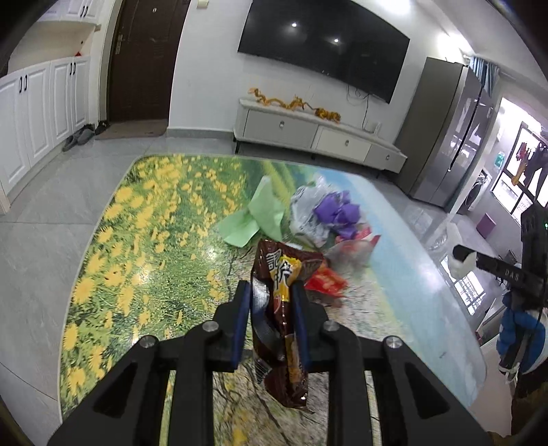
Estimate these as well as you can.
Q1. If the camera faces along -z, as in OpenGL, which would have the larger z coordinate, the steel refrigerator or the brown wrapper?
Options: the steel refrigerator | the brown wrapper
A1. the brown wrapper

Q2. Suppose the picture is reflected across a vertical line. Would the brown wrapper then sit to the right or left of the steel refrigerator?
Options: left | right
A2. right

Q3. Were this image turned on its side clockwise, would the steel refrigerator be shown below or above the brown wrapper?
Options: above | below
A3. below

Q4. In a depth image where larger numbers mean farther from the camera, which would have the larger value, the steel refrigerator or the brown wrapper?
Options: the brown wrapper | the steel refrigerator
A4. the steel refrigerator

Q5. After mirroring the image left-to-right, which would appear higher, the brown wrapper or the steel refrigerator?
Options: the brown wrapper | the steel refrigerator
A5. the steel refrigerator

